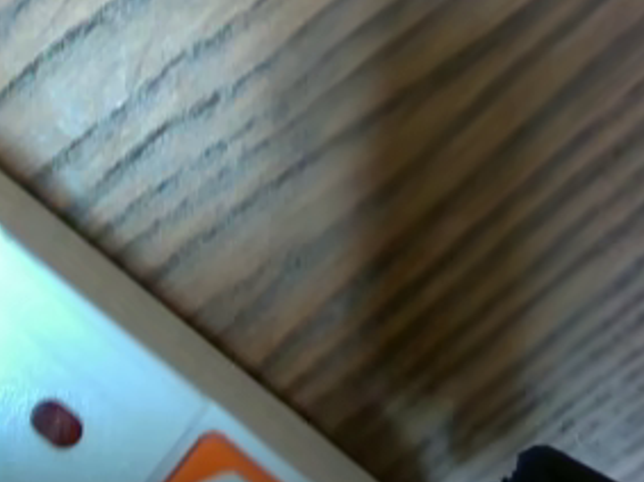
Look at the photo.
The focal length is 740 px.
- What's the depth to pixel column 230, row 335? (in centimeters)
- 11.2 cm
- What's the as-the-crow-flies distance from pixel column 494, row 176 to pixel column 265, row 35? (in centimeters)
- 3.7 cm
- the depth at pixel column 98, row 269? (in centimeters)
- 10.1 cm
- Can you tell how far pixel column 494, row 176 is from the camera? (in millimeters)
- 109 mm
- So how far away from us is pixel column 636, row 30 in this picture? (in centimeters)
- 10.6 cm
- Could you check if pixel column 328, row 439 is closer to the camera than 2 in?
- No
